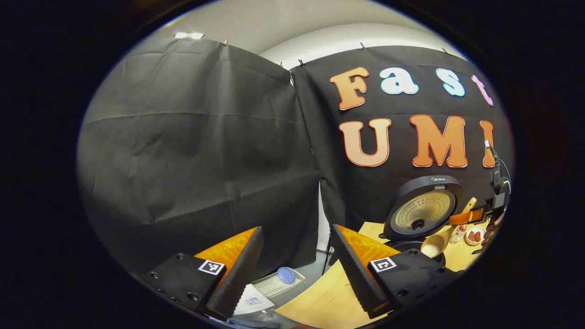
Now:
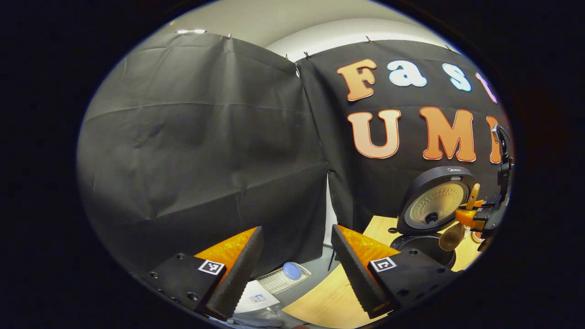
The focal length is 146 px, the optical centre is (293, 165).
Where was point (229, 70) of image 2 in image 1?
[224, 79]
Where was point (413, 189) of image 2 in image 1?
[398, 197]
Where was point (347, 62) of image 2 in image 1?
[340, 71]
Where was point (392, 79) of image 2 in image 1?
[383, 87]
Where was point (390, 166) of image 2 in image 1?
[380, 174]
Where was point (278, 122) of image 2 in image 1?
[270, 131]
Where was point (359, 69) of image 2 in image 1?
[351, 78]
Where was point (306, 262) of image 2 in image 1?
[300, 267]
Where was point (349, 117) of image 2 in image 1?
[340, 126]
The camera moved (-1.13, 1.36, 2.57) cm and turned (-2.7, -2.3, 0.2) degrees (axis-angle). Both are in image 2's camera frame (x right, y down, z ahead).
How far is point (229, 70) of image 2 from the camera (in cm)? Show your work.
Match in image 1: (224, 79)
Lens distortion: too large to triangulate
Depth by eye ≈ 47.7 cm
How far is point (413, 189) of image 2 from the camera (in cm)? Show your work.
Match in image 1: (398, 197)
Lens distortion: too large to triangulate
Depth by eye ≈ 23.6 cm
